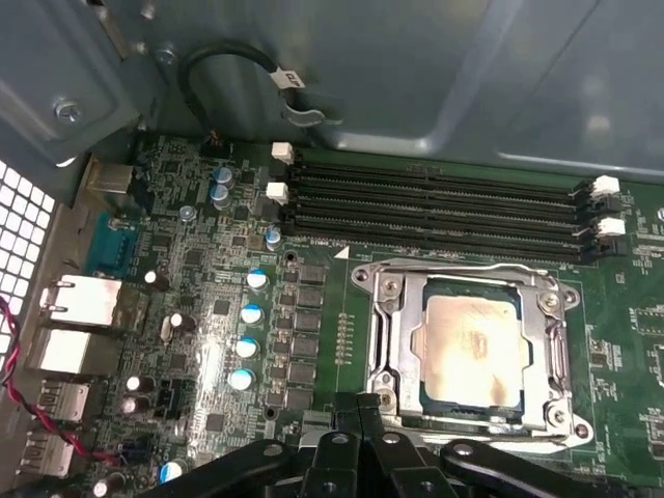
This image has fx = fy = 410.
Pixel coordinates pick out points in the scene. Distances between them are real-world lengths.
d(point (586, 28), point (72, 372)) = 8.0 inches
point (575, 68) depth value = 5.6 inches
distance camera to point (374, 62) = 6.1 inches
point (374, 62) to point (575, 68) straight line = 2.8 inches
